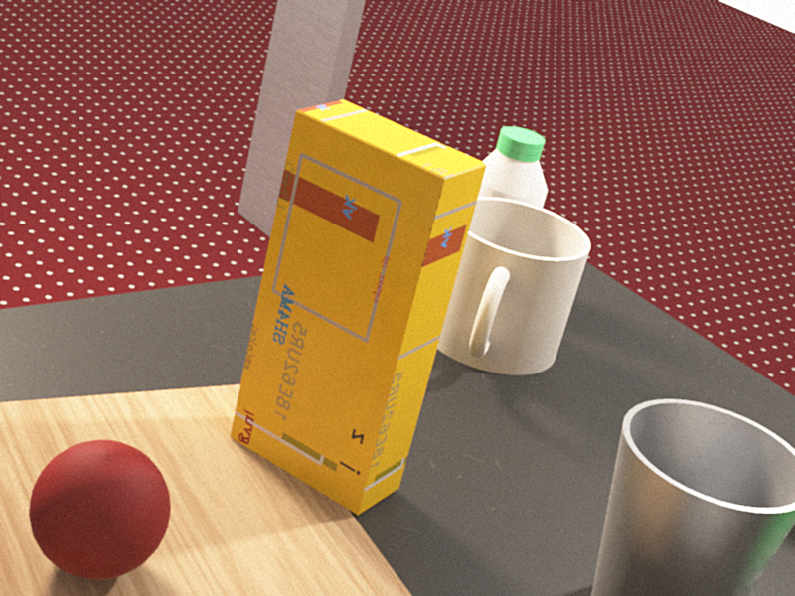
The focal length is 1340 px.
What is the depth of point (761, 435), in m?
0.631
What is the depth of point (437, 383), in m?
0.802
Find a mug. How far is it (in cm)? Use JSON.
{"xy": [513, 288], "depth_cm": 80.5}
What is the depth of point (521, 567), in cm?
65.6
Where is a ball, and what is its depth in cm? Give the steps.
Position in the image: (99, 510)
Edges: (49, 559), (149, 459)
Apparent size = √((149 - 49)² + (559 - 459)²) = 141 px
True size ≈ 5.7 cm
Depth = focal length · true size / apparent size = 1340 · 5.7 / 141 = 54.2 cm
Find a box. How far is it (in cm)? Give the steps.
Position in the image: (353, 300)
Edges: (298, 478), (395, 123)
Apparent size = √((395 - 298)² + (478 - 123)²) = 368 px
True size ≈ 18.6 cm
Depth = focal length · true size / apparent size = 1340 · 18.6 / 368 = 67.7 cm
